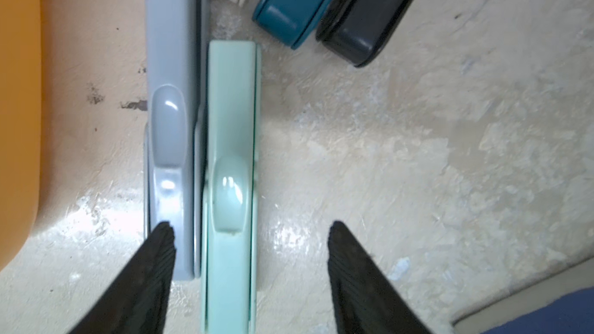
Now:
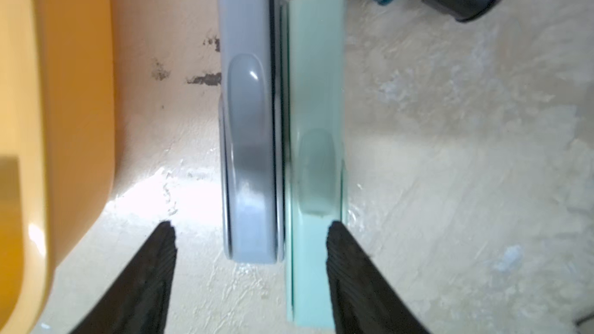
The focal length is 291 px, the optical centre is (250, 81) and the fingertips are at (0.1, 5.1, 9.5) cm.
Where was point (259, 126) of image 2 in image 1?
[180, 151]
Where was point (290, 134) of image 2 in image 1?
[208, 159]
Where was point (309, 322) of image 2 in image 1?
out of view
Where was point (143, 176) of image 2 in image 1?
[72, 197]
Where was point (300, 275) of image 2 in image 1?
[214, 290]
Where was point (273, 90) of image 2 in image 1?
[195, 119]
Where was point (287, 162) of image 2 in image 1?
[205, 185]
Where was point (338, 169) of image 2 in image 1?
[248, 191]
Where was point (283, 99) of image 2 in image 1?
[205, 126]
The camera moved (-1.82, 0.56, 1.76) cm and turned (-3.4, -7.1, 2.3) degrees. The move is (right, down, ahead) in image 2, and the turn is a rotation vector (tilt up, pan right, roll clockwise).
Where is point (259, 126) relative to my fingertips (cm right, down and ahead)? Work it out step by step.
Same point in image 1: (180, 151)
Lens distortion: small
Corrected for the turn = (180, 151) rotated by (3.4, 7.1, -2.3) degrees = (220, 134)
Disparity in x = 220 - 259 = -39 px
Pixels from centre = 220 - 250 = -30 px
Depth = (focal length * move right - pixels from centre * move ahead) / disparity = (291 * (-1.82) - (-30) * 1.76) / (-39) = (-529.62 - (-52.8)) / (-39) = -476.82 / (-39) = 12.2 cm
Right of the camera ≈ 0.4 cm
Down from the camera ≈ 1.7 cm
From the fingertips = (right, down, depth) - fingertips = (0.4, 1.7, 12.2) - (0.1, 5.1, 9.5) = (0.3, -3.4, 2.7) cm
Between the fingers? no
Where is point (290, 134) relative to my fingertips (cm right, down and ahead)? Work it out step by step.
Same point in image 1: (208, 159)
Lens distortion: small
Corrected for the turn = (208, 159) rotated by (3.4, 7.1, -2.3) degrees = (247, 141)
Disparity in x = 247 - 290 = -43 px
Pixels from centre = 247 - 250 = -3 px
Depth = (focal length * move right - pixels from centre * move ahead) / disparity = (291 * (-1.82) - (-3) * 1.76) / (-43) = (-529.62 - (-5.28)) / (-43) = -524.34 / (-43) = 12.2 cm
Right of the camera = (x - centre x) * depth / focal length = (290 - 250) * 12.2 / 291 = 1.7 cm
Down from the camera = (y - centre y) * depth / focal length = (134 - 81) * 12.2 / 291 = 2.2 cm
From the fingertips = (right, down, depth) - fingertips = (1.7, 2.2, 12.2) - (0.1, 5.1, 9.5) = (1.6, -2.9, 2.7) cm
Between the fingers? no
